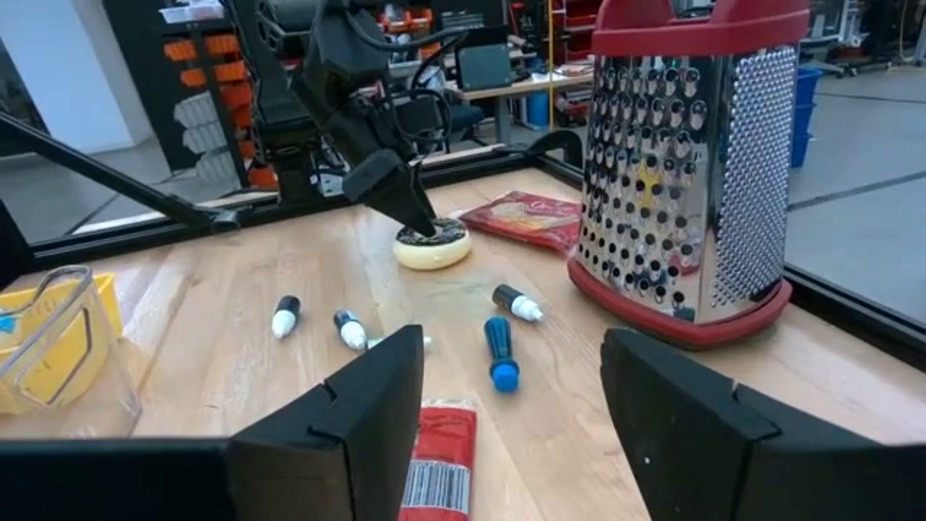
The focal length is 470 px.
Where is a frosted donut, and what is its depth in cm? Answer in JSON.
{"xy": [426, 253], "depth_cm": 47.2}
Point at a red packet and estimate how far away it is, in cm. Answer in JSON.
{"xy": [528, 217], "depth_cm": 53.4}
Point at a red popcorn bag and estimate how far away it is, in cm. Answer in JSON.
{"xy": [439, 482], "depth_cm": 23.7}
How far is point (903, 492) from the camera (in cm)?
4.0
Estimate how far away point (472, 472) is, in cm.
25.1
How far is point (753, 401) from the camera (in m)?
0.07
